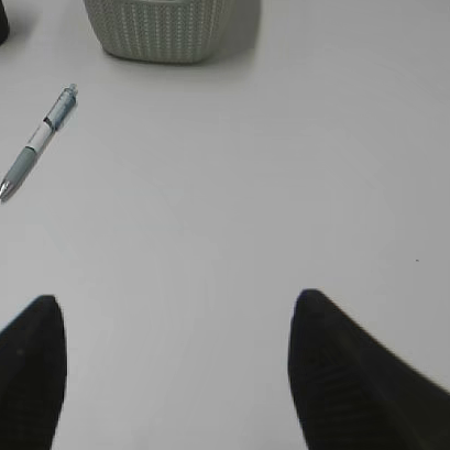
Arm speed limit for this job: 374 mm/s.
**Along the hand's up/down axis, how far is the basket at pixel x=167, y=23 from the gripper's pointing line? Report lengths in metres.**
up: 0.033 m

**The gripper needs to line up with the basket at pixel x=167, y=23; what side-to-side move does that take? Report lengths in metres.**
left: 0.004 m

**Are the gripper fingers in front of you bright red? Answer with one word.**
Black.

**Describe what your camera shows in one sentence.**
Two dark gripper fingers reach over a plain pale surface, with a pen lying on the left and a textured basket partly visible at the top.

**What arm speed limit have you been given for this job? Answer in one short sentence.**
The arm speed limit is 374 mm/s.

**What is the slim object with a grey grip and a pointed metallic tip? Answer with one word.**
Pen.

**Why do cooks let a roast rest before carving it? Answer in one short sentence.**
Resting helps the meat keep more of its juices when it is cut.

